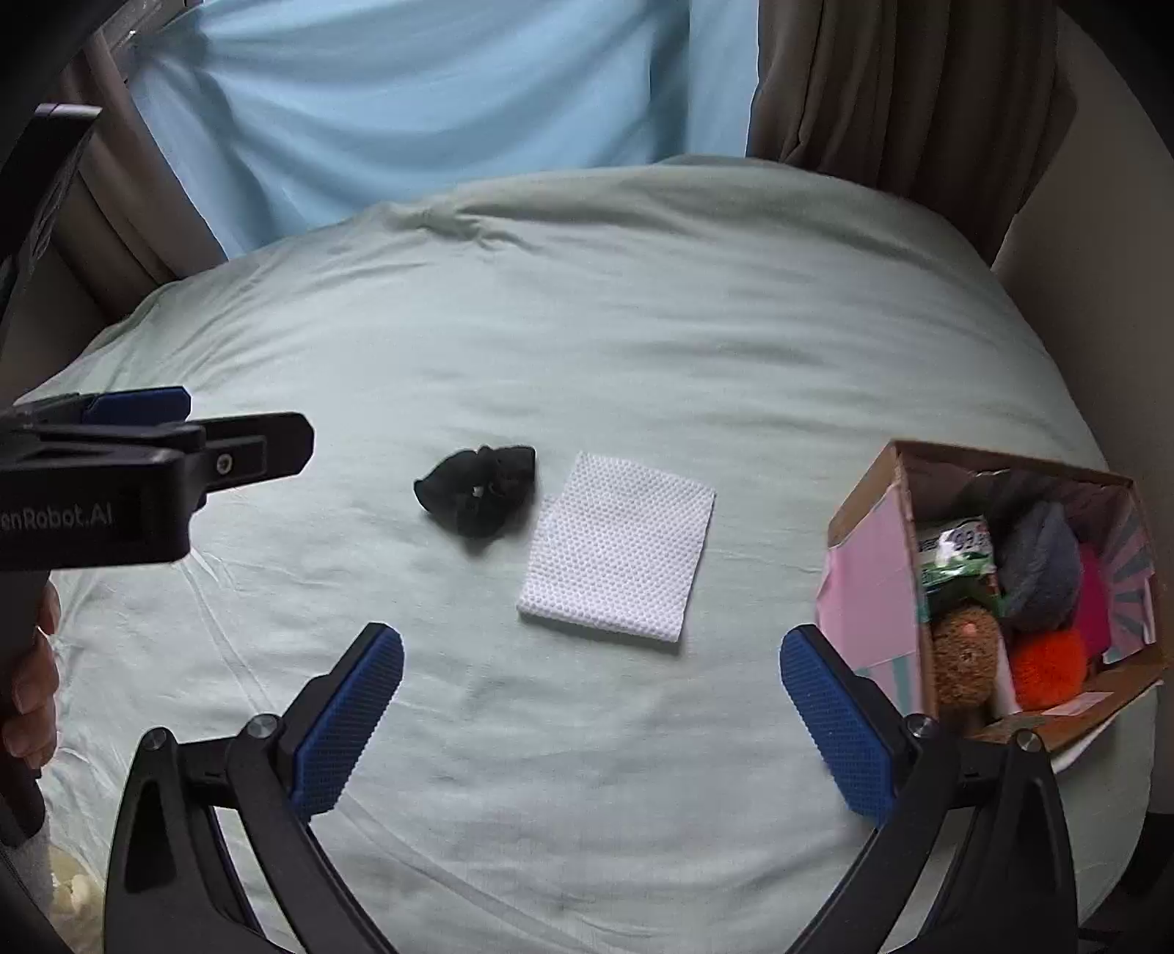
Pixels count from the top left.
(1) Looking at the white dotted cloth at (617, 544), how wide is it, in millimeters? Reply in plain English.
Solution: A gripper closing on the white dotted cloth at (617, 544) needs an opening of about 100 mm.
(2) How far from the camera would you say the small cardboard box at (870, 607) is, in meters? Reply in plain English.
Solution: From where the picture was taken, the small cardboard box at (870, 607) is about 0.182 m away.
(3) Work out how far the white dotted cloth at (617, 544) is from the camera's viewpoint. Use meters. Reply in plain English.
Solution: The z-distance from the camera to the white dotted cloth at (617, 544) is 0.268 m.
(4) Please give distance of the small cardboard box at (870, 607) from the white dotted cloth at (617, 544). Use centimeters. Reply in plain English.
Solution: The distance separating the small cardboard box at (870, 607) and the white dotted cloth at (617, 544) is roughly 14.9 cm.
